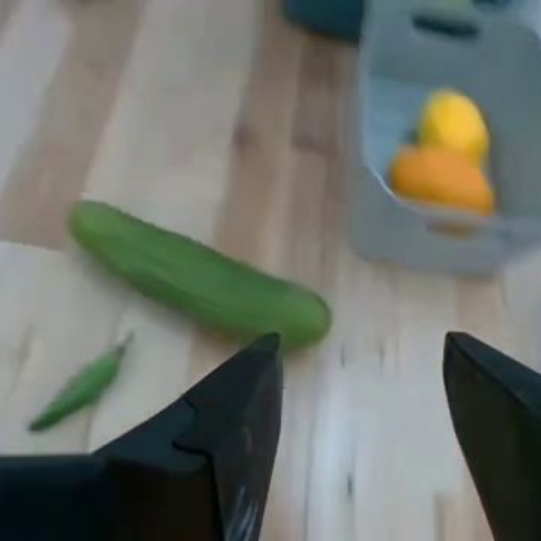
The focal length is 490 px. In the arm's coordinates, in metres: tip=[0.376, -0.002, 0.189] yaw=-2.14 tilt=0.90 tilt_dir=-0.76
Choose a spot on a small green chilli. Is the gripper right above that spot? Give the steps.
Small green chilli: pixel (92, 380)
Spot straight below the gripper: (254, 470)
Gap right in the picture: about -0.091 m
Gap up in the picture: about 0.039 m
Picture right, in the arm's axes = (cos(yaw), sin(yaw)) = (cos(-2.14), sin(-2.14)) = (-0.539, -0.842)
Picture up, in the arm's axes = (-sin(yaw), cos(yaw)) = (0.842, -0.539)
Move = gap right * picture right + gap up * picture up = -0.091 * (-0.539, -0.842) + 0.039 * (0.842, -0.539) = (0.082, 0.056) m
Goal = tip + move = (0.376, -0.002) + (0.082, 0.056) = (0.458, 0.054) m
Distance to move = sqrt(0.082^2 + 0.056^2) = 0.099 m
Lined up (within 0.02 m)? 0.099 >= 0.02, so no
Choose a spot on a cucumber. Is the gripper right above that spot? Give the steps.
Cucumber: pixel (245, 302)
Spot straight below the gripper: (254, 470)
Gap right in the picture: about -0.016 m
Gap up in the picture: about 0.080 m
Picture right, in the arm's axes = (cos(yaw), sin(yaw)) = (cos(-2.14), sin(-2.14)) = (-0.539, -0.842)
Picture up, in the arm's axes = (-sin(yaw), cos(yaw)) = (0.842, -0.539)
Move = gap right * picture right + gap up * picture up = -0.016 * (-0.539, -0.842) + 0.080 * (0.842, -0.539) = (0.076, -0.030) m
Goal = tip + move = (0.376, -0.002) + (0.076, -0.030) = (0.452, -0.032) m
Distance to move = sqrt(0.076^2 + (-0.030)^2) = 0.082 m
Lined up (within 0.02 m)? 0.082 >= 0.02, so no
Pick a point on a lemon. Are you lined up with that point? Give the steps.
Lemon: pixel (453, 128)
Spot straight below the gripper: (254, 470)
Gap right in the picture: about 0.124 m
Gap up in the picture: about 0.233 m
Picture right, in the arm's axes = (cos(yaw), sin(yaw)) = (cos(-2.14), sin(-2.14)) = (-0.539, -0.842)
Picture up, in the arm's axes = (-sin(yaw), cos(yaw)) = (0.842, -0.539)
Move = gap right * picture right + gap up * picture up = 0.124 * (-0.539, -0.842) + 0.233 * (0.842, -0.539) = (0.129, -0.230) m
Goal = tip + move = (0.376, -0.002) + (0.129, -0.230) = (0.505, -0.232) m
Distance to move = sqrt(0.129^2 + (-0.230)^2) = 0.264 m
Lined up (within 0.02 m)? 0.264 >= 0.02, so no
